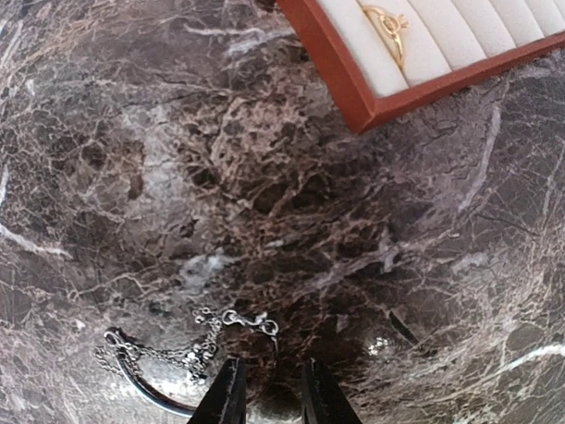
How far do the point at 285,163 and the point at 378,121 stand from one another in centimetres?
3.0

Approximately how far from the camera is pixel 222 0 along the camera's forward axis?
9.0 centimetres

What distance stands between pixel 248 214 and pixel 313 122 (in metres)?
0.034

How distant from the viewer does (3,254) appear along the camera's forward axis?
0.312 feet

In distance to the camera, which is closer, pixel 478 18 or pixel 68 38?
pixel 478 18

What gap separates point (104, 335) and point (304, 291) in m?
0.074

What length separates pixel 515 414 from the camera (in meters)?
0.097

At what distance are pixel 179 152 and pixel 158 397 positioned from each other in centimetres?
8.8

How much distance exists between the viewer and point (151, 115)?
0.302 ft

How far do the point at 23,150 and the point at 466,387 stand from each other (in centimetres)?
19.5

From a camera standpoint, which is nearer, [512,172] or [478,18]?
[478,18]

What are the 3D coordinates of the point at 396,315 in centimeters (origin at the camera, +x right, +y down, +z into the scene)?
(3.7, 3.3, 9.5)

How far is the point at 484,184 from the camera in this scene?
0.303ft

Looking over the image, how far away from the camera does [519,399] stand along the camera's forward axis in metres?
0.096

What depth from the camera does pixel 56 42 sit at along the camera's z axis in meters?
0.091

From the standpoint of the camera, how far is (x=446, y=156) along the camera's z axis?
9.2 cm

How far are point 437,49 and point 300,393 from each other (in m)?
0.113

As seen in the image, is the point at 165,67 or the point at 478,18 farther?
the point at 165,67

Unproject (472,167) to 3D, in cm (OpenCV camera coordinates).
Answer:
(6.3, -1.5, 9.2)

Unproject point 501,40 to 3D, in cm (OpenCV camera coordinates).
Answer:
(6.5, -5.0, 6.8)

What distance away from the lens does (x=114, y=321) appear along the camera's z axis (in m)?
0.096
